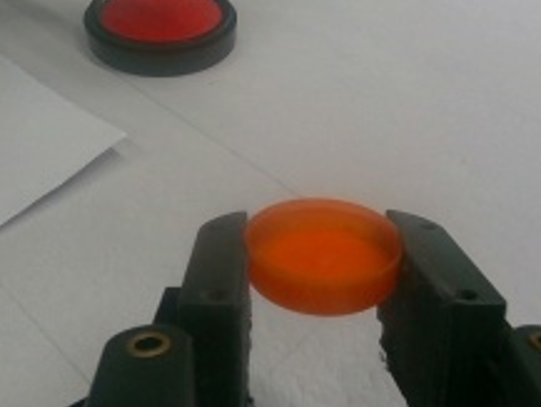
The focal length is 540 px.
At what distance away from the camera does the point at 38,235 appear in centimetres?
17.0

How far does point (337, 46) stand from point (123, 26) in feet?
0.325

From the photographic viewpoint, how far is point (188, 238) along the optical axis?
0.569 ft

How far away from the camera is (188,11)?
0.827 ft

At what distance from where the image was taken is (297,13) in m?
0.283

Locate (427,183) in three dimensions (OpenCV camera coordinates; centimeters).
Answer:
(5.7, -0.7, 19.9)

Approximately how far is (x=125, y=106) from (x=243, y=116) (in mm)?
47

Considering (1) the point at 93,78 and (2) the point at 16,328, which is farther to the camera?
(1) the point at 93,78

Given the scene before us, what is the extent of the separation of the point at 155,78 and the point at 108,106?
0.086ft

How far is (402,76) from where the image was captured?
24.8cm

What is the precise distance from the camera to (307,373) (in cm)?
14.3

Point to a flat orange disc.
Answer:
(322, 255)

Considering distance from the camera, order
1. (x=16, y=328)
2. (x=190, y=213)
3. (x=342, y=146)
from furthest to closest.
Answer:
(x=342, y=146) → (x=190, y=213) → (x=16, y=328)

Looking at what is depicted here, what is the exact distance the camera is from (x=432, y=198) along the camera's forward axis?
0.635 feet

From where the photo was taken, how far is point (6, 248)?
0.545 ft

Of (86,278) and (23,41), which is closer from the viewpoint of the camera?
(86,278)

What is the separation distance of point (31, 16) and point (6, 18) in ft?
0.037

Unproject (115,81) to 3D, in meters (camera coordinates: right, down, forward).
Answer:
(-0.065, -0.052, 0.231)
